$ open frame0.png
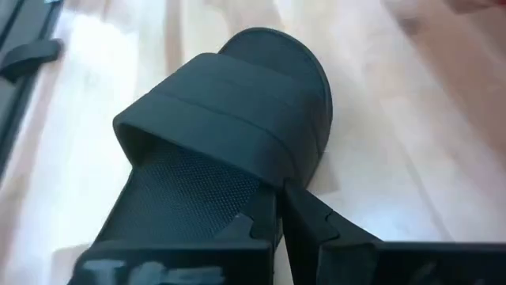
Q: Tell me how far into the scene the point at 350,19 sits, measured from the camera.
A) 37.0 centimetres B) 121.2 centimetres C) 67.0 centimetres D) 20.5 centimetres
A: D
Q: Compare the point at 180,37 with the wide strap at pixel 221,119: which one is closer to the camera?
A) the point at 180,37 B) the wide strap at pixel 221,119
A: B
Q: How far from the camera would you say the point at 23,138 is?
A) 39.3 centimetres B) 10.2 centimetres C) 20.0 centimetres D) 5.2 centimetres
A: C
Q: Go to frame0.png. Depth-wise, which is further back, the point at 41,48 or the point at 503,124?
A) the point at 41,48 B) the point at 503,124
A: A
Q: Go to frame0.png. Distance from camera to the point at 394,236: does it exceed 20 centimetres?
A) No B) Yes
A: A
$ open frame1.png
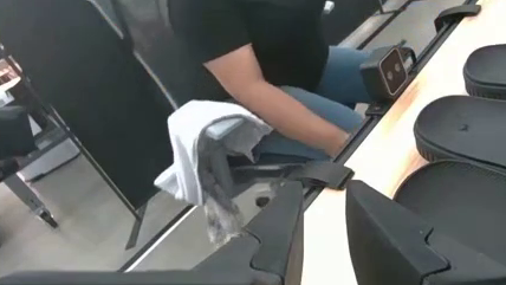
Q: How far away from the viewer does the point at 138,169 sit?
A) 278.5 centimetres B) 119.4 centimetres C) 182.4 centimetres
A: C
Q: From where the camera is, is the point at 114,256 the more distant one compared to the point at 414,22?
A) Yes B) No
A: B
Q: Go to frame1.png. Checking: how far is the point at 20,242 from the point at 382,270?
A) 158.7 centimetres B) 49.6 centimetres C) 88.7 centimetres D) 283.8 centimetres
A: D
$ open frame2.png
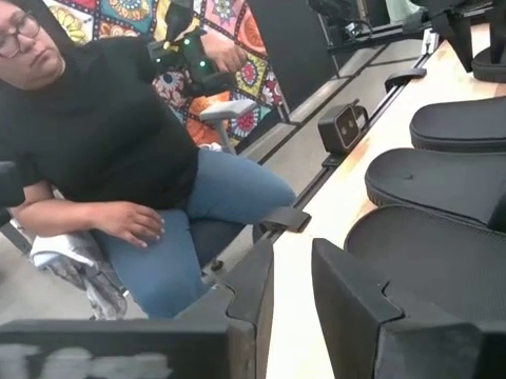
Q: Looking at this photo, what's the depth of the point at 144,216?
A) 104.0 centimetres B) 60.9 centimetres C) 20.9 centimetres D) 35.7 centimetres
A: B
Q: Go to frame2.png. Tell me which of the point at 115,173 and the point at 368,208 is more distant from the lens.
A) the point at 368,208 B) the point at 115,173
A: B
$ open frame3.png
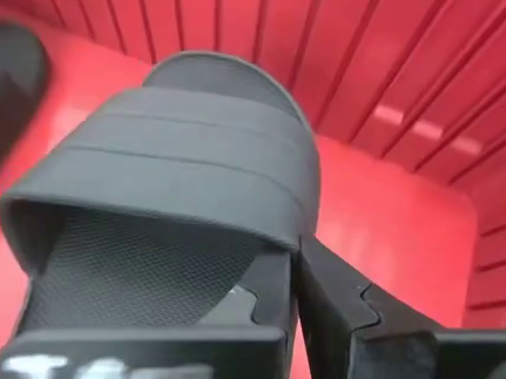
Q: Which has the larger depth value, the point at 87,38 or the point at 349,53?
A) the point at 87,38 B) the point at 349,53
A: A
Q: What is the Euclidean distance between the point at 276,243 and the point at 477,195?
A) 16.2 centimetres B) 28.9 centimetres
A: B
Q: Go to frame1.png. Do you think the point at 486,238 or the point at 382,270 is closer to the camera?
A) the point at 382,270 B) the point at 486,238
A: A
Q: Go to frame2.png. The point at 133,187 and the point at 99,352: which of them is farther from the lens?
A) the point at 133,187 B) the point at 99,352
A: A
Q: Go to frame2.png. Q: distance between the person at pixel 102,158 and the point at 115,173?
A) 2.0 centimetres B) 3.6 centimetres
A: B
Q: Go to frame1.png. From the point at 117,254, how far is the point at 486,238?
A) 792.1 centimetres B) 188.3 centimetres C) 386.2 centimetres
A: B
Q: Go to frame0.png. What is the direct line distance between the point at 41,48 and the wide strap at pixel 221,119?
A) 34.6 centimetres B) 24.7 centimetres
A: B
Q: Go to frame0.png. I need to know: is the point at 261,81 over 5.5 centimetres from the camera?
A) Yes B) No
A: A
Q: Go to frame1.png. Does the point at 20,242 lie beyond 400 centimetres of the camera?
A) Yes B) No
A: B
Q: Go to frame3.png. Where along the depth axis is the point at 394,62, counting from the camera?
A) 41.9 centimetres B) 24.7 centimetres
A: B
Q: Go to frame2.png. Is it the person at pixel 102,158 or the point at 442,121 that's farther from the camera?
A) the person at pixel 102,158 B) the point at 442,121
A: A
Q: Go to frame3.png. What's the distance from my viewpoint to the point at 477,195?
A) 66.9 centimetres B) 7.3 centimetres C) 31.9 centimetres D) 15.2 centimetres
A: C
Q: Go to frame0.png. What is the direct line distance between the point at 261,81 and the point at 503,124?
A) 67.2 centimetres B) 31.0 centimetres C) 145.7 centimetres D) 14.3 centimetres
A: D
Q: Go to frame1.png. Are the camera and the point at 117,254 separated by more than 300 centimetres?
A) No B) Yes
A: A
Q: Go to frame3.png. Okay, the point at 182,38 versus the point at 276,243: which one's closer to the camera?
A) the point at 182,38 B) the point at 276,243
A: B
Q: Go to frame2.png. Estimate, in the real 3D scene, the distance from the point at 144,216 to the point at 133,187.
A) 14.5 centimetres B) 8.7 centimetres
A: B
